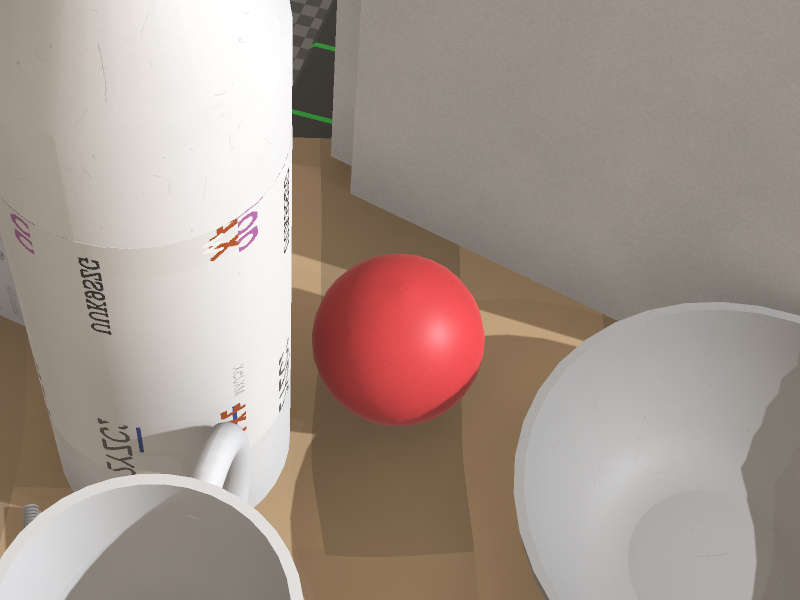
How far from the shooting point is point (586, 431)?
0.453 m

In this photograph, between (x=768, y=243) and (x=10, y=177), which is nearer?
(x=10, y=177)

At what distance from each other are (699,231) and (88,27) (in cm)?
23.6

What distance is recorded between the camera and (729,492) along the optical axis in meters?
0.466

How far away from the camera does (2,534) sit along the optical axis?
44.4 centimetres

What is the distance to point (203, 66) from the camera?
296mm

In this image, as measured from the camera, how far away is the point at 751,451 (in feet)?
1.540

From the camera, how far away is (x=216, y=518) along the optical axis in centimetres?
35.8

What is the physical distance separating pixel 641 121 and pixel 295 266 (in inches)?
5.70

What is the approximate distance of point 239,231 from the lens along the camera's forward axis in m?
0.338

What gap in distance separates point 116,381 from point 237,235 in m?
0.062

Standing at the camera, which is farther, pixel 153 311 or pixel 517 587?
pixel 517 587

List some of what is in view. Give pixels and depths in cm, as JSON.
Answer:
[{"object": "ball", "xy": [398, 339], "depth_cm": 43.5}]

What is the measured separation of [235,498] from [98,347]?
2.10 inches

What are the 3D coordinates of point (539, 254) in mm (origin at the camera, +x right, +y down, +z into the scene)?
(50, -16, 505)

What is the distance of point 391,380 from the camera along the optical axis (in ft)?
1.437

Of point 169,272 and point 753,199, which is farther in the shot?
point 753,199

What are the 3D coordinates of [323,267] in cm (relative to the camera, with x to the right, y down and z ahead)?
(-2.8, -1.2, 51.5)
